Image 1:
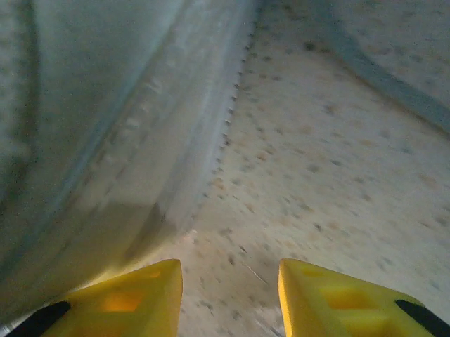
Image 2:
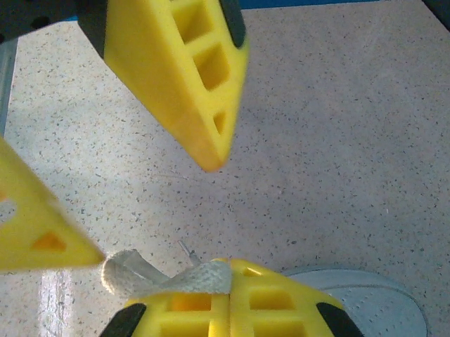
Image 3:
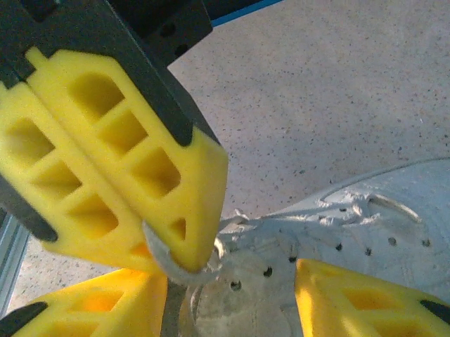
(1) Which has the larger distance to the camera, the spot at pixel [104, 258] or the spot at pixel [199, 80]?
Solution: The spot at pixel [199, 80].
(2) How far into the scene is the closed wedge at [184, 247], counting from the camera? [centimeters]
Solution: 7.0 centimeters.
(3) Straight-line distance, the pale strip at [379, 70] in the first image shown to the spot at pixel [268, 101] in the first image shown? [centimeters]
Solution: 4.0 centimeters.
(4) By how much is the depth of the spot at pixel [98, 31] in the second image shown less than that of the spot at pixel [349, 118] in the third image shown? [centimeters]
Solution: 18.7 centimeters.
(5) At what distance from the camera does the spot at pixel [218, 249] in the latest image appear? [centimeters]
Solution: 11.6 centimeters.
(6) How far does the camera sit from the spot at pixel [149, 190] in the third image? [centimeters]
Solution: 6.9 centimeters.
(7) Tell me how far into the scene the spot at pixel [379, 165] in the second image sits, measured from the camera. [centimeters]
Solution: 34.2 centimeters.
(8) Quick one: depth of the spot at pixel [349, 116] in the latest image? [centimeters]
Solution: 28.1 centimeters.
